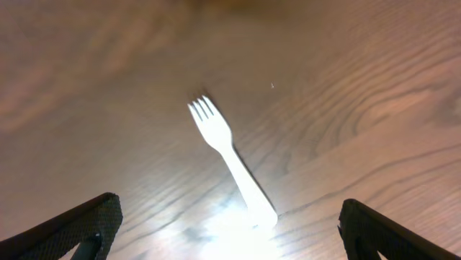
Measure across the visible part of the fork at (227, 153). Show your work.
Real size ≈ 16.5 cm
Edges: (197, 98), (270, 228)
Size in pixels = √((270 - 197)² + (228 - 98)²) = 149 px
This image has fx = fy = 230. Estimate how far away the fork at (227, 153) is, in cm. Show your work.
Distance from the camera = focal length × real size / size in pixels = 230 × 16.5 / 149 = 25.5 cm
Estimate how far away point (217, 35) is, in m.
0.224
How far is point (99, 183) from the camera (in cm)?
24.0
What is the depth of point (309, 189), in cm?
26.0
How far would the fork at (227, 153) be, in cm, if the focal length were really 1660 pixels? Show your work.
Distance from the camera = focal length × real size / size in pixels = 1660 × 16.5 / 149 = 183.8 cm
